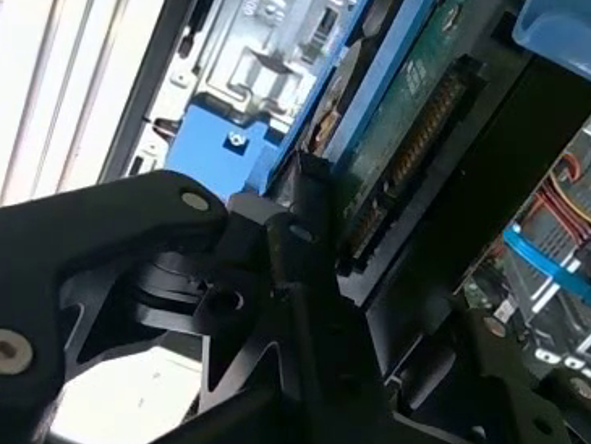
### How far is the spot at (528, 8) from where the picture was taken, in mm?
99 millimetres

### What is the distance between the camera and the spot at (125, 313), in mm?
105 millimetres

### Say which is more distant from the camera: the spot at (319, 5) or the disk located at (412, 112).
the spot at (319, 5)

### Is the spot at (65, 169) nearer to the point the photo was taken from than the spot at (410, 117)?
no

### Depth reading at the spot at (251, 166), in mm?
318 millimetres

